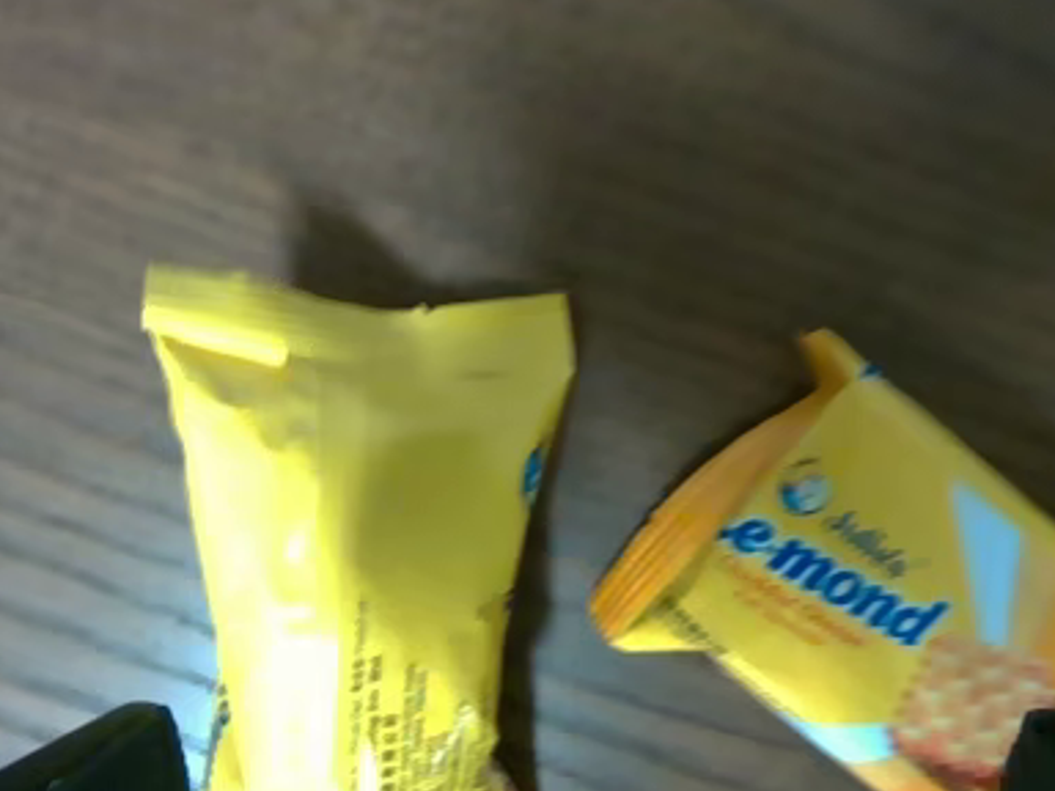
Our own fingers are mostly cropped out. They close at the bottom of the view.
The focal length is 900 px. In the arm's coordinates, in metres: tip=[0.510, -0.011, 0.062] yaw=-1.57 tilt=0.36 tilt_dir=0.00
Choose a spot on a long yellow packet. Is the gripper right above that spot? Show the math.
Long yellow packet: at (364, 418)
Going straight down, the gripper lands at: (580, 586)
Gap right in the picture ≈ -0.032 m
Gap up in the picture ≈ 0.033 m
Picture right, in the arm's axes = (cos(yaw), sin(yaw)) = (cos(-1.57), sin(-1.57)) = (0.001, -1.000)
Picture up, in the arm's axes = (-sin(yaw), cos(yaw)) = (1.000, 0.001)
Move = gap right × picture right + gap up × picture up = -0.032 × (0.001, -1.000) + 0.033 × (1.000, 0.001) = (0.033, 0.032) m
Goal = tip + move = (0.510, -0.011) + (0.033, 0.032) = (0.543, 0.021) m
Distance to move = √(0.033² + 0.032²) = 0.046 m
Lined up (within 0.02 m)? 0.046 ≥ 0.02, so no
